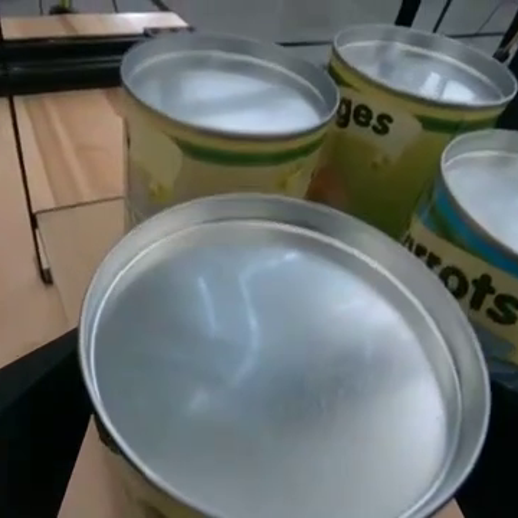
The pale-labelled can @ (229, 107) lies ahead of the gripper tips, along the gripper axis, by 5 centimeters.
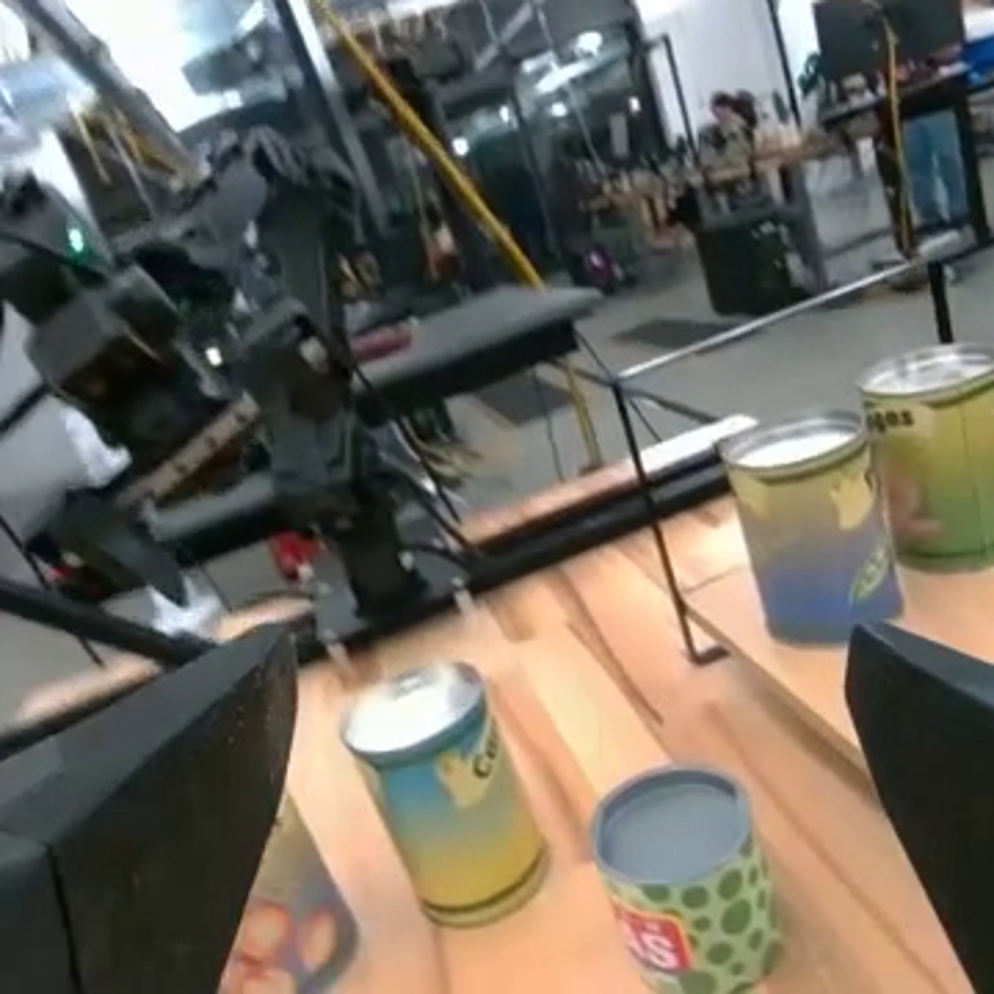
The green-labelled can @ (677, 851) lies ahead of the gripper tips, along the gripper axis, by 17 centimeters.
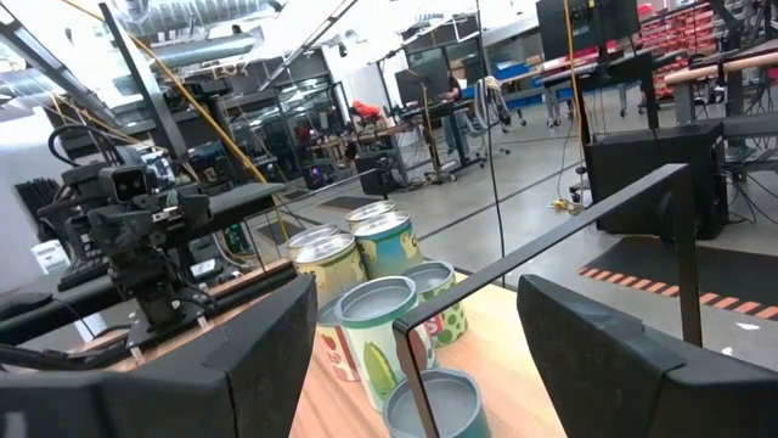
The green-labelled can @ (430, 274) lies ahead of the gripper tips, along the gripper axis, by 24 centimeters.
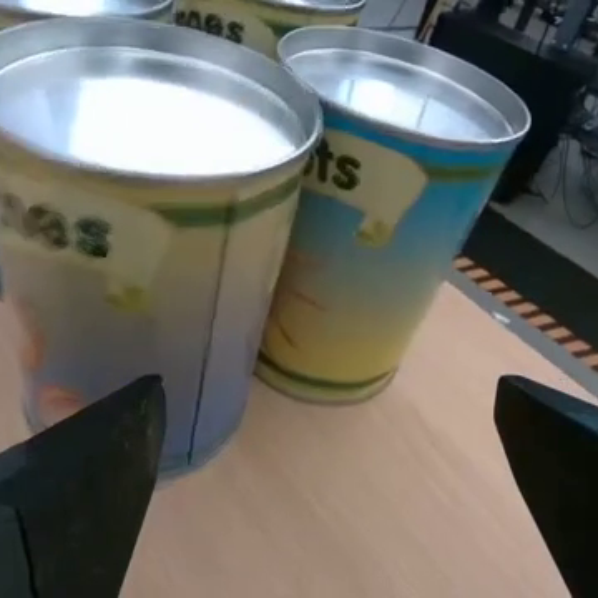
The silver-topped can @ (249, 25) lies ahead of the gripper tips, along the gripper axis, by 10 centimeters.
